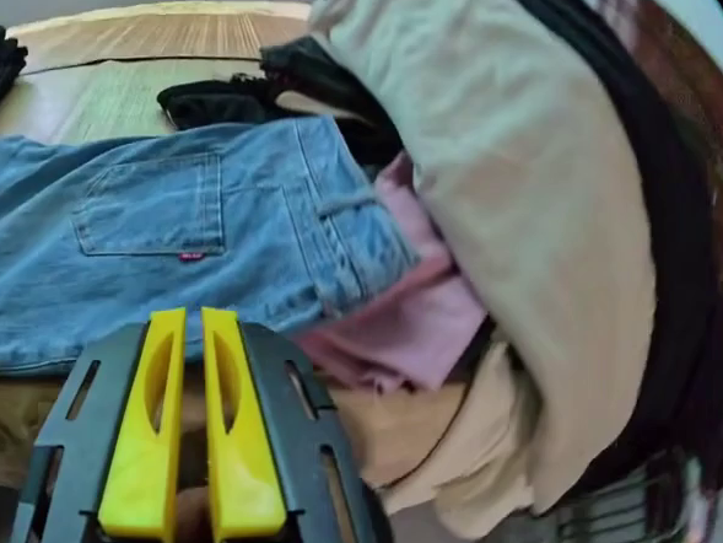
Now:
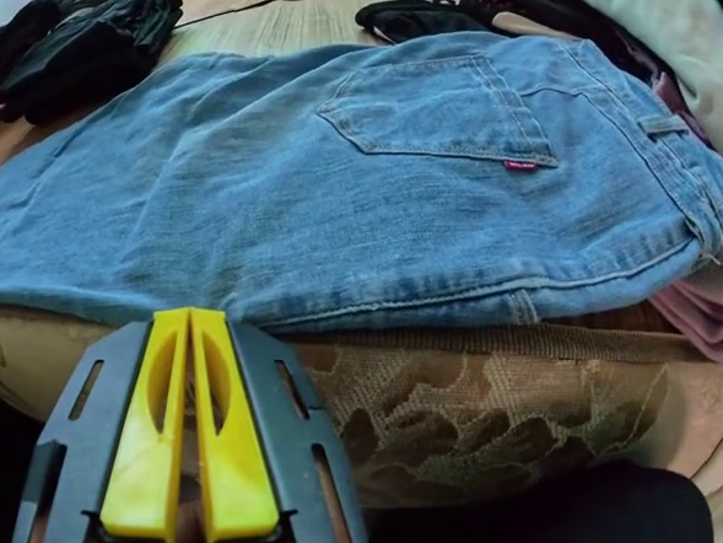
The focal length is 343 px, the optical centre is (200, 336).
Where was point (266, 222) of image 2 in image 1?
[14, 307]
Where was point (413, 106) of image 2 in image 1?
[138, 206]
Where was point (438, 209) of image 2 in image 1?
[116, 300]
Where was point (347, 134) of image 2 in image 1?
[80, 237]
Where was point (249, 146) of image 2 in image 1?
[16, 240]
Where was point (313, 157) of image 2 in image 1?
[53, 252]
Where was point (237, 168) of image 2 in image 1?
[6, 261]
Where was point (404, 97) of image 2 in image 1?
[136, 197]
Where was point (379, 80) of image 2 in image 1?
[124, 179]
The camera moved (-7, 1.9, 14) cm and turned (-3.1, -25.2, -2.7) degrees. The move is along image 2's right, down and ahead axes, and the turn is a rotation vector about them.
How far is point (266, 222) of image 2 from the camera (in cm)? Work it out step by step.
Match in image 1: (14, 307)
Lens distortion: too large to triangulate
Depth by eye ≈ 19.8 cm
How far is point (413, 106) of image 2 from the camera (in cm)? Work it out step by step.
Match in image 1: (138, 206)
Lens distortion: too large to triangulate
Depth by eye ≈ 20.1 cm
